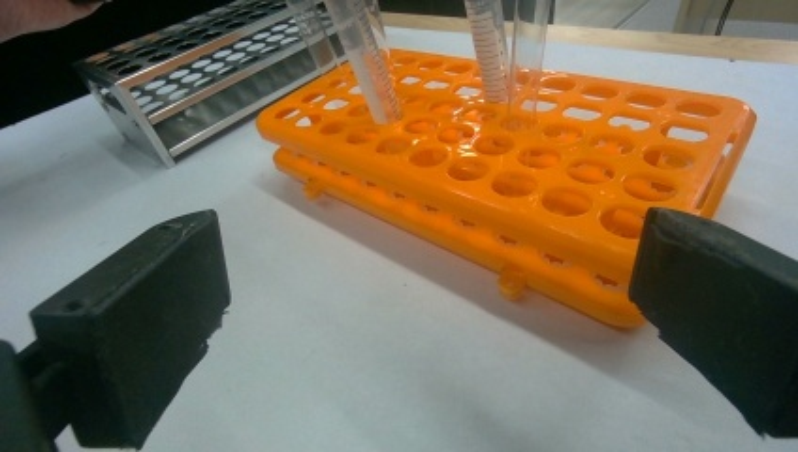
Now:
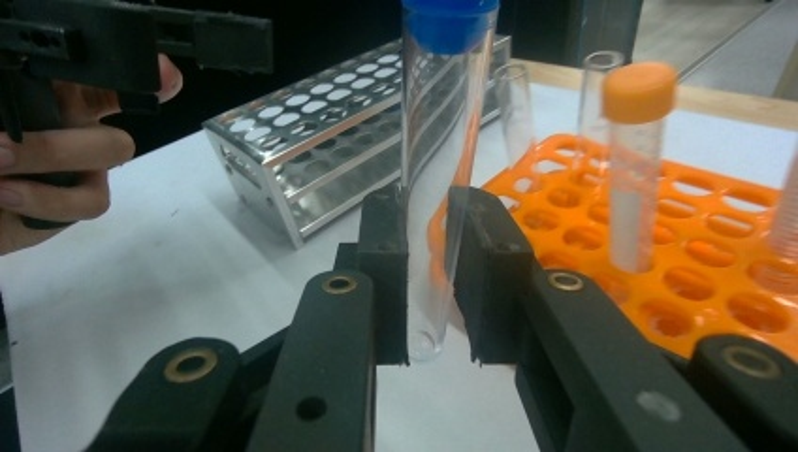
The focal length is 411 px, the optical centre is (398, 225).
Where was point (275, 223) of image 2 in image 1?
[148, 147]
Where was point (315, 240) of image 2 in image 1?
[188, 159]
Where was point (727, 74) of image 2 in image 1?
hidden
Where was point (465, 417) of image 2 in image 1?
[276, 254]
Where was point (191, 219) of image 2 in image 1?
[77, 158]
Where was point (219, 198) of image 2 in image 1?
[106, 141]
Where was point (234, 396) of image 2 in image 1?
on the gripper
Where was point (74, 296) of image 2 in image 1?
out of view
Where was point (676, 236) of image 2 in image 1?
[425, 99]
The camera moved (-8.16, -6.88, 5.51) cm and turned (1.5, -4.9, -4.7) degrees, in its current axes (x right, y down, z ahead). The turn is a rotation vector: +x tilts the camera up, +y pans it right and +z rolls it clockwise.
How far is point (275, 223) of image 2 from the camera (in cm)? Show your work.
Match in image 1: (148, 147)
Lens distortion: small
Without the rotation = (148, 147) rotated by (-1.5, 4.9, 4.7) degrees = (201, 144)
Parallax in y = 144 − 223 = -79 px
Pixels from centre = 144 − 225 = -81 px
Depth = (focal length × move down − pixels from centre × move ahead) ÷ parallax = (411 × (-6.88) − (-81) × 5.51) ÷ (-79) = (-2827.68 − (-446.31)) ÷ (-79) = -2381.37 ÷ (-79) = 30.1 cm
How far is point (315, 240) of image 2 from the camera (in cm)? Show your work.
Match in image 1: (188, 159)
Lens distortion: small
Without the rotation = (188, 159) rotated by (-1.5, 4.9, 4.7) degrees = (237, 157)
Parallax in y = 157 − 240 = -83 px
Pixels from centre = 157 − 225 = -68 px
Depth = (focal length × move down − pixels from centre × move ahead) ÷ parallax = (411 × (-6.88) − (-68) × 5.51) ÷ (-83) = (-2827.68 − (-374.68)) ÷ (-83) = -2453 ÷ (-83) = 29.6 cm
